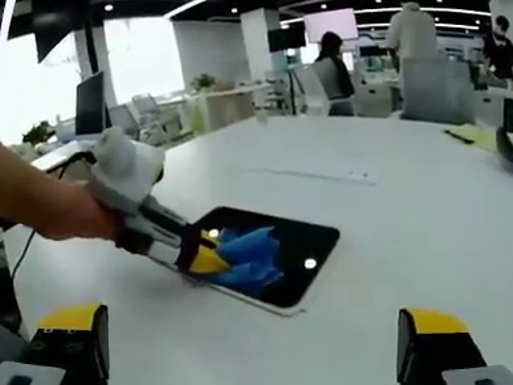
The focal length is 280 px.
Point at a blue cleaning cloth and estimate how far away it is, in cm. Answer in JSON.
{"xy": [251, 252], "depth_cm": 31.9}
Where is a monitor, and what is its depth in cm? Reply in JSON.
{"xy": [338, 22], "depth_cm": 253.1}
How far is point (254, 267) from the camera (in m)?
0.311
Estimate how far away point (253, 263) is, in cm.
31.6
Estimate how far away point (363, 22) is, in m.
5.232
